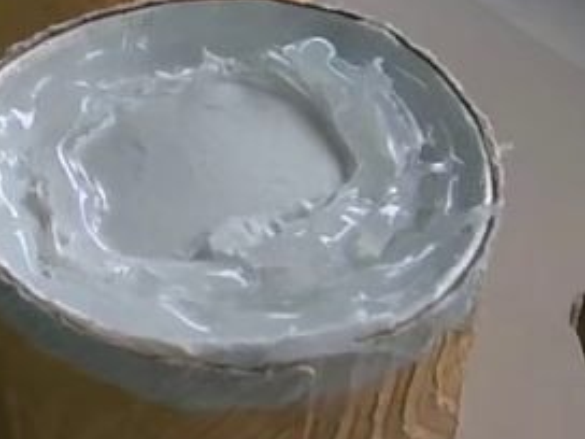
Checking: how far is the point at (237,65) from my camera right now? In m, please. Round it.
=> 0.10
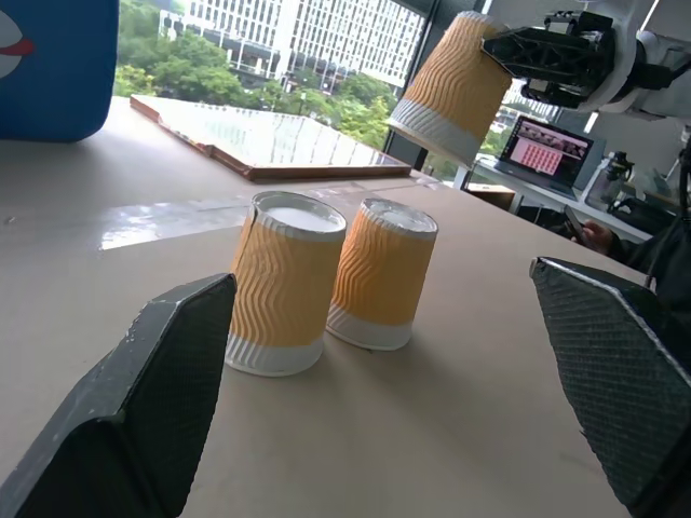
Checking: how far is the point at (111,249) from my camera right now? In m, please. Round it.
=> 0.29
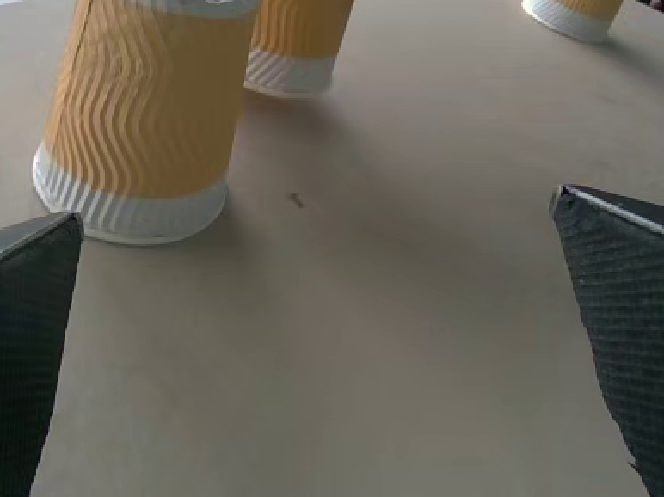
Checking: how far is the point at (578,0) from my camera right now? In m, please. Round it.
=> 0.53
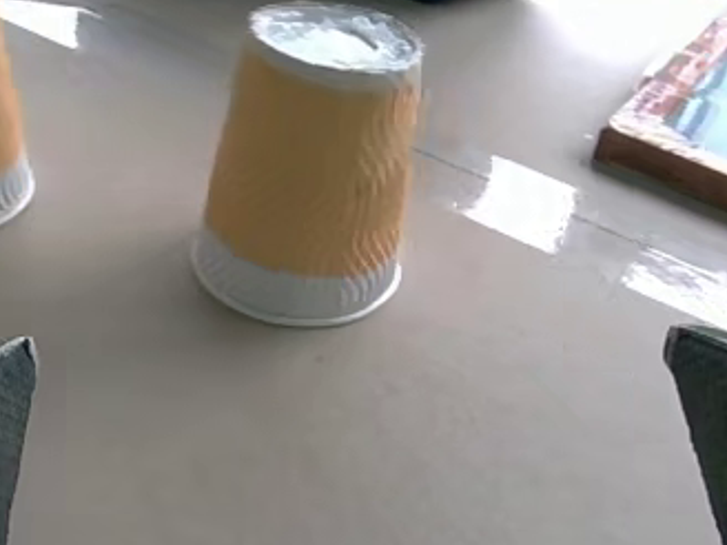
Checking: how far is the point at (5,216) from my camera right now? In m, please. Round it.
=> 0.29
